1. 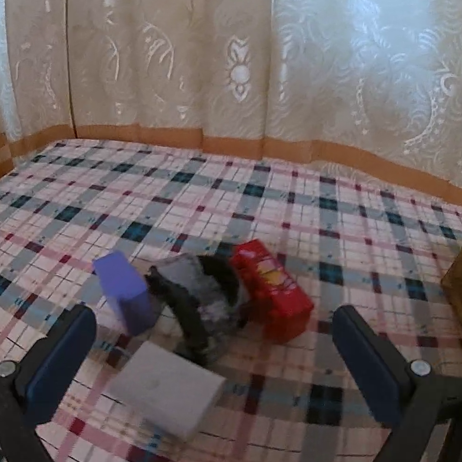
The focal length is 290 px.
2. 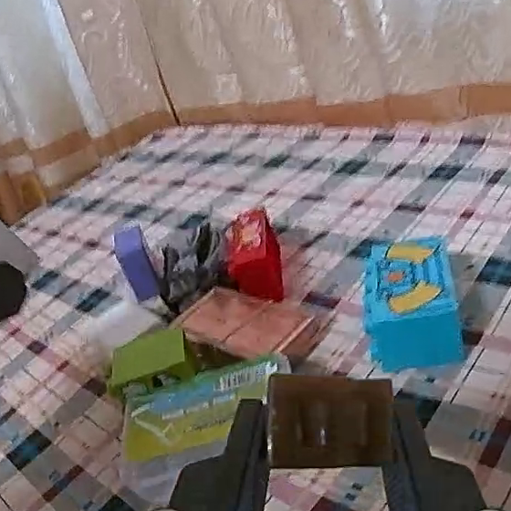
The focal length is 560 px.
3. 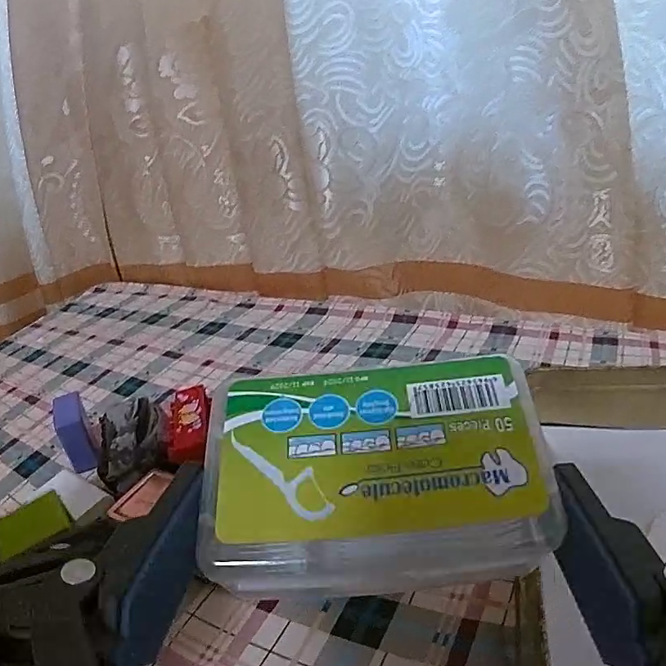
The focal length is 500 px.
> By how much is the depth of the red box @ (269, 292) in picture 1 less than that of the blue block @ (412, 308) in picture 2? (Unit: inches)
3.5 inches
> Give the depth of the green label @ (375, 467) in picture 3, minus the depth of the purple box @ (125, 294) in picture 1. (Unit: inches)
-1.6 inches
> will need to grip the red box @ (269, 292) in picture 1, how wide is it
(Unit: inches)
approx. 1.1 inches
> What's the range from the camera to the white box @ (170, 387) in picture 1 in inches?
approx. 4.7 inches
